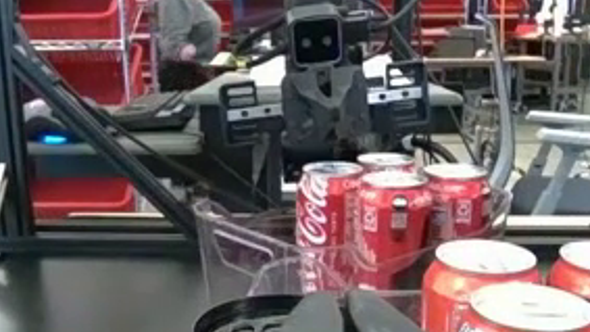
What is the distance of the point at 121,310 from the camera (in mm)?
507

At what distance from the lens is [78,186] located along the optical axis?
80.8 cm

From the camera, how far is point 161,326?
48.1 cm

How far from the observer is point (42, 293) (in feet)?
1.760

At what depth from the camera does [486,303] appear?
292mm

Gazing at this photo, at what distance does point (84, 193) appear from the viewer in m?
0.810

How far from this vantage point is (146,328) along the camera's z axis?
1.566 feet

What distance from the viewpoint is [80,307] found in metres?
0.511
